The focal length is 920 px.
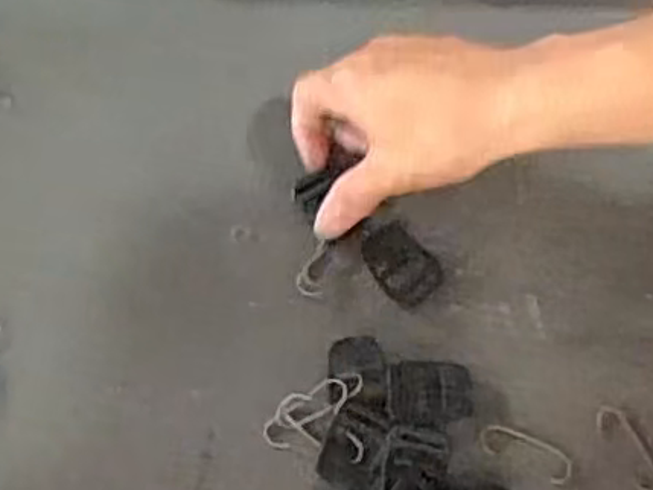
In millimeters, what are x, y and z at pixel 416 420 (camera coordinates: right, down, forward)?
(40, 79, 419)

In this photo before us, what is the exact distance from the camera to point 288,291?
1.426 feet

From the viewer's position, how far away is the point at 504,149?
1.189ft

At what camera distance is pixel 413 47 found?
38.9 cm

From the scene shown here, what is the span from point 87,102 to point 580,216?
25.0cm

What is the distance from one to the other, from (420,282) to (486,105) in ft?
0.368

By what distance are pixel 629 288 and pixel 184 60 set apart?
0.245 m

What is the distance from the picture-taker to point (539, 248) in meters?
0.449

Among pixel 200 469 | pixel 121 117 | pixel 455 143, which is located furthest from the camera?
pixel 121 117

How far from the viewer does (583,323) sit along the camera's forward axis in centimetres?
44.0

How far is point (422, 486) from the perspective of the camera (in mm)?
410

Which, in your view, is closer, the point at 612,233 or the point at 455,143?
the point at 455,143

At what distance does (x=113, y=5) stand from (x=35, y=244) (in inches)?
5.26

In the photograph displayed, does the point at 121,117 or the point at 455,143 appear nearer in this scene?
the point at 455,143

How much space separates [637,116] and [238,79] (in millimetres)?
208

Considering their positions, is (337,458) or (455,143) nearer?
(455,143)

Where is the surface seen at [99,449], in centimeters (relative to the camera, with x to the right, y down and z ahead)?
(-10.3, 9.3, 41.4)

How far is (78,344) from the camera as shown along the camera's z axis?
42.5 centimetres

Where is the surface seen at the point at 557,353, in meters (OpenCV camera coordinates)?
(0.107, 0.050, 0.436)

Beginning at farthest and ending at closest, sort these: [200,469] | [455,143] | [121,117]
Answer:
[121,117], [200,469], [455,143]

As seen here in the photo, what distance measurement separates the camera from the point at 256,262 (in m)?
0.438

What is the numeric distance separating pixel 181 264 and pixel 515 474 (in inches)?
7.06

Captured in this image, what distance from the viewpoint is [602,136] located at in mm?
349
